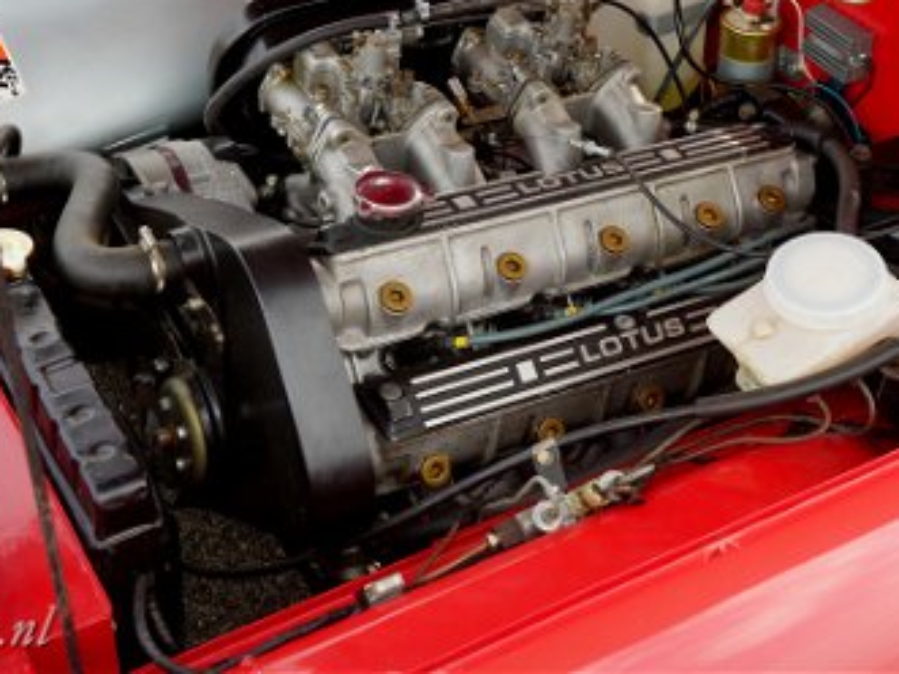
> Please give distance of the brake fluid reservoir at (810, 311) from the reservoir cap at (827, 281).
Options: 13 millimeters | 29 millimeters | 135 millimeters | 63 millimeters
29 millimeters
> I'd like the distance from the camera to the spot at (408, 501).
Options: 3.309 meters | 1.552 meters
1.552 meters
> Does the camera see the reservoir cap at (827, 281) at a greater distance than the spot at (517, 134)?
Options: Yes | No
No
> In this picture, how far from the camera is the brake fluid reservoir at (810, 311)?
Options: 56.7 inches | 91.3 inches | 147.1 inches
56.7 inches
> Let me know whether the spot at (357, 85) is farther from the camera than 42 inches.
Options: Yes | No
Yes
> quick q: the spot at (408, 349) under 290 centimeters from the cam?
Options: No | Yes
Yes
